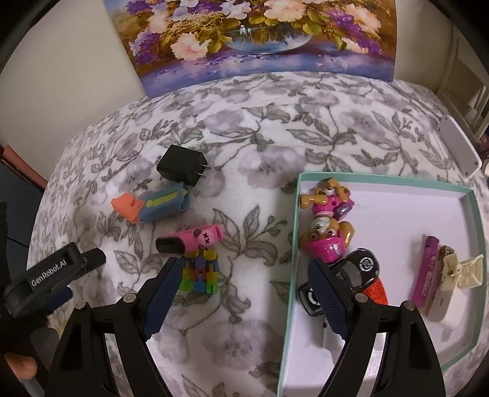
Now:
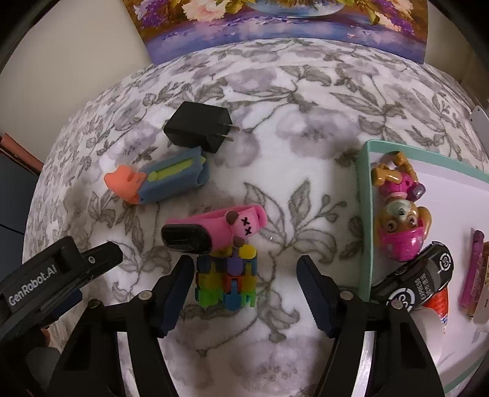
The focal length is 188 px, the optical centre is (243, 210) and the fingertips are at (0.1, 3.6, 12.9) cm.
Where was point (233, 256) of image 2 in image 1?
[199, 257]
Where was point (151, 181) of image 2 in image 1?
[148, 207]
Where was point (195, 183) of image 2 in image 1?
[179, 209]
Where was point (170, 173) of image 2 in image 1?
[162, 201]
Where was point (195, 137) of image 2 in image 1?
[179, 174]
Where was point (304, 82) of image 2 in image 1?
[266, 121]
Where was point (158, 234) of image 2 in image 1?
[153, 245]
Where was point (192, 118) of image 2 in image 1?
[176, 160]
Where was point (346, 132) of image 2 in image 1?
[293, 164]
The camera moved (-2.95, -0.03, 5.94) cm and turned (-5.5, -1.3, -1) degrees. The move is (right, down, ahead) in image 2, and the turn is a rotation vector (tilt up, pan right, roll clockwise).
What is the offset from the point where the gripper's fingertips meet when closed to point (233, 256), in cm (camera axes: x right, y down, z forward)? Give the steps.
In image 1: (199, 257)
Lens distortion: too large to triangulate
Estimated depth: about 10.0 cm
Right of the camera = (x - centre x) * depth / focal length = (233 - 243) * 10.0 / 188 = -0.5 cm
Down from the camera = (y - centre y) * depth / focal length = (256 - 210) * 10.0 / 188 = 2.4 cm
Offset = (right, down, depth) - fingertips = (-0.5, 2.4, 10.0) - (0.1, 3.6, 12.9) = (-0.6, -1.2, -2.9) cm
Between the fingers? no
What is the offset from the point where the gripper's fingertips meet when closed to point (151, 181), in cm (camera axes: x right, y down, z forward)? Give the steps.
In image 1: (148, 207)
Lens distortion: small
With the camera's turn undone = (148, 207) rotated by (5.5, 1.3, 1) degrees = (153, 187)
Parallax in y = 187 - 181 = 6 px, too small to triangulate
Estimated depth: about 15.1 cm
Right of the camera: about -8.1 cm
Down from the camera: about -2.5 cm
Offset = (right, down, depth) - fingertips = (-8.1, -2.5, 15.1) - (0.1, 3.6, 12.9) = (-8.2, -6.1, 2.2) cm
Between the fingers? no
